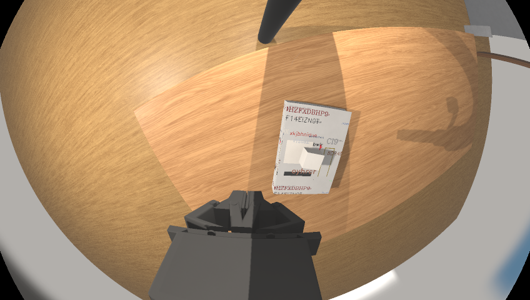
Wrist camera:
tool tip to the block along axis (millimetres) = 222
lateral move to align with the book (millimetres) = right: 120
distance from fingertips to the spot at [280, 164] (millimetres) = 265
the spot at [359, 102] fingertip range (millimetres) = 392
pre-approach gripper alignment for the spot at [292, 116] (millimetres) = right: 75 and up: 34
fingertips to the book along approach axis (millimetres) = 248
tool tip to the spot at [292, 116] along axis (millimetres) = 241
